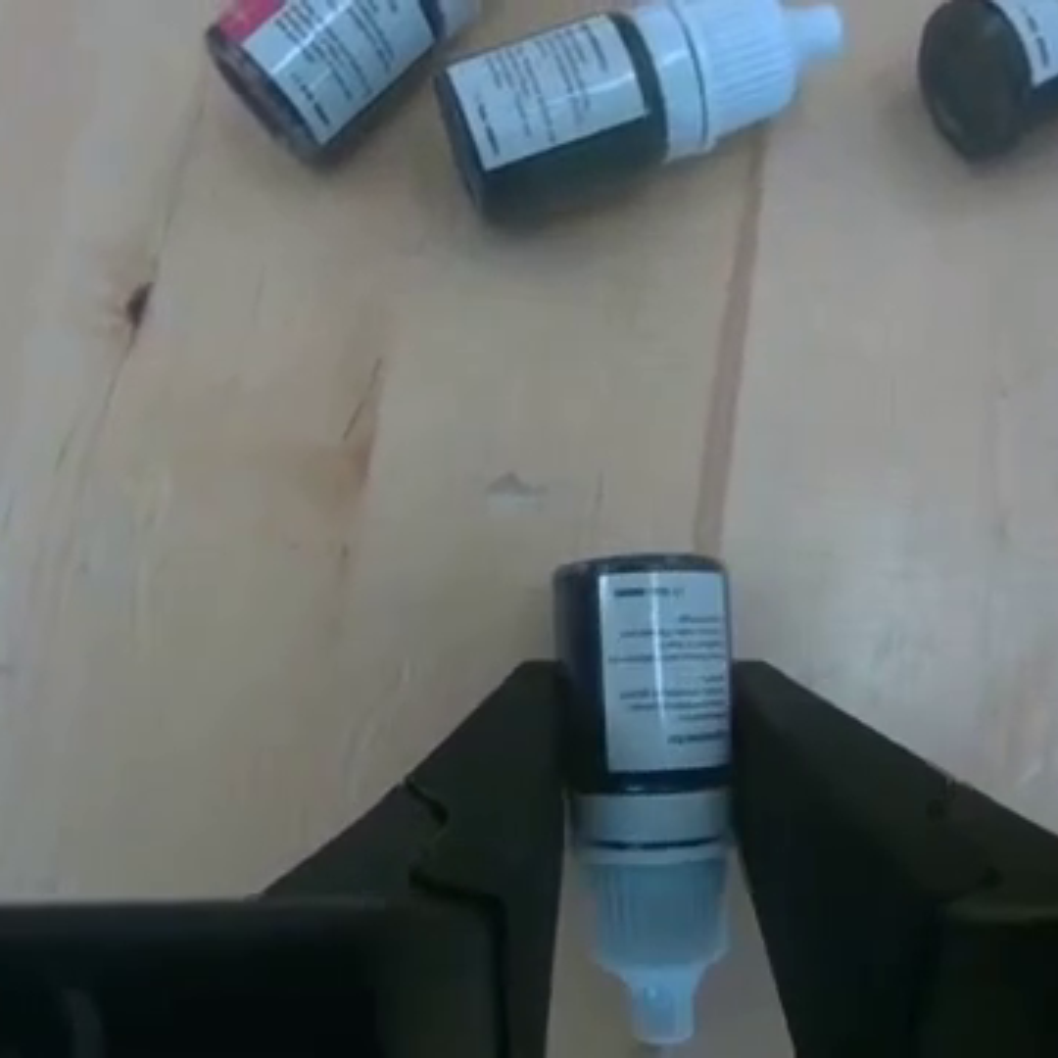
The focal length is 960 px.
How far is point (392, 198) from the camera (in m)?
0.123
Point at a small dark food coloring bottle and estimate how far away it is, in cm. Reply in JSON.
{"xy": [318, 60], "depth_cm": 10.8}
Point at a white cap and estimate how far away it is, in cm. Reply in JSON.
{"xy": [656, 897], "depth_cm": 9.4}
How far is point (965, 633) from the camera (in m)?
0.112
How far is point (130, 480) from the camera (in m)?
0.119
